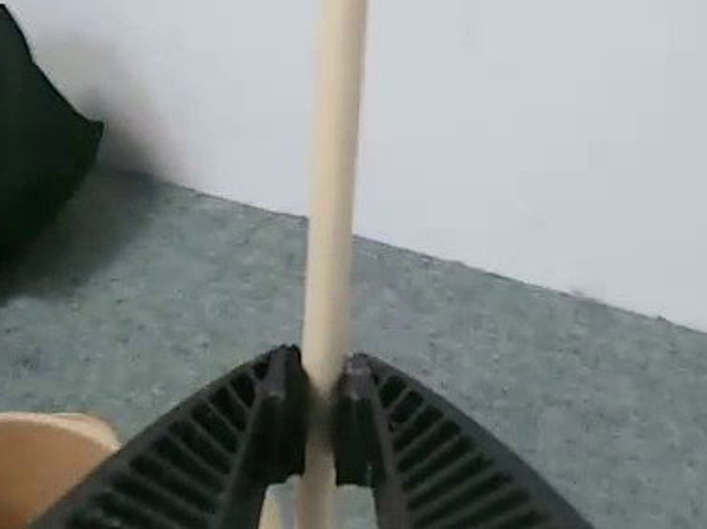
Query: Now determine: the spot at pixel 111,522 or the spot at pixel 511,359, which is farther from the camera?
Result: the spot at pixel 511,359
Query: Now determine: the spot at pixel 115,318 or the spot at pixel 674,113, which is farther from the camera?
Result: the spot at pixel 115,318
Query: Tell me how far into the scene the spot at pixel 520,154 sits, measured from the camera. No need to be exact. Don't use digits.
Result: fifty-three centimetres
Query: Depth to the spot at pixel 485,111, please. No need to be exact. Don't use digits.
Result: fifty-two centimetres
